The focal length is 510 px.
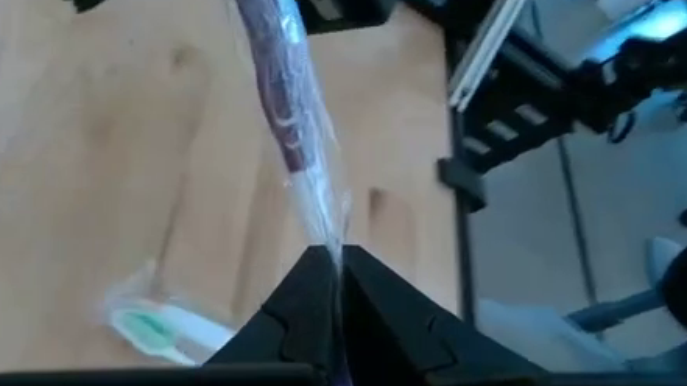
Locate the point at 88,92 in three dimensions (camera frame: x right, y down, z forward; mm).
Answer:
(-149, -58, 276)

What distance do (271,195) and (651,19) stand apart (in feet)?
13.963

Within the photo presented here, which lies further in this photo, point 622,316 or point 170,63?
point 622,316

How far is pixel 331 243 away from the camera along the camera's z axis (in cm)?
10.6

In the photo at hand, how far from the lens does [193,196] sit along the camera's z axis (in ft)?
0.962

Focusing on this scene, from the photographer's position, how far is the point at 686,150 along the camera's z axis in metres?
3.453

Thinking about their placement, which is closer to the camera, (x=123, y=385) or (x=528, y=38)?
(x=123, y=385)

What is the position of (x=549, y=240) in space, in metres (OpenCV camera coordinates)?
(0.785, 0.181, 2.055)

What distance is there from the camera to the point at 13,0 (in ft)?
0.881

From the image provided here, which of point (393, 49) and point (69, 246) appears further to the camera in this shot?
point (393, 49)

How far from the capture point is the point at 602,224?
2.368 meters

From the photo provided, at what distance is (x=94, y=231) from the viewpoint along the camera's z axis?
0.815 feet

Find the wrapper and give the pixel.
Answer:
(274, 61)

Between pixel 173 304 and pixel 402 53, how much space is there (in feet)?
1.116

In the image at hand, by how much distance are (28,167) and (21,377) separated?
248 mm

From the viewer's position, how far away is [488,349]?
0.067 m

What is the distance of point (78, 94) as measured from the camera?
27.2 cm

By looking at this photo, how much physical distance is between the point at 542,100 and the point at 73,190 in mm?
558
